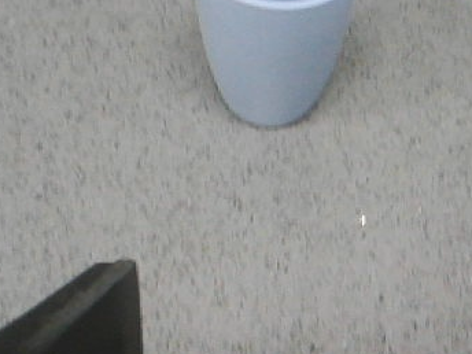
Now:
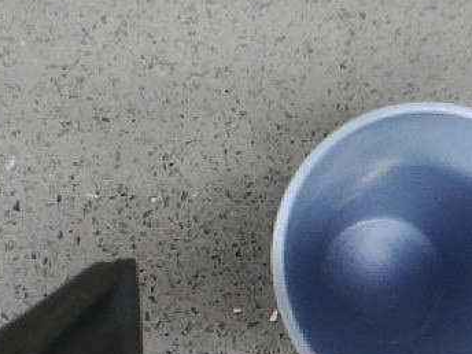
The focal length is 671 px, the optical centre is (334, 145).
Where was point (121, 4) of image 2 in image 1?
out of view
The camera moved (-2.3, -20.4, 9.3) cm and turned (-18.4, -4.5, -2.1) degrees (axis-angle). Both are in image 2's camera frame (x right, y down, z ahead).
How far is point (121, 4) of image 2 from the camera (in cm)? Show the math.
Match in image 1: out of view, so can't triangulate
Estimated depth ≈ 28.7 cm
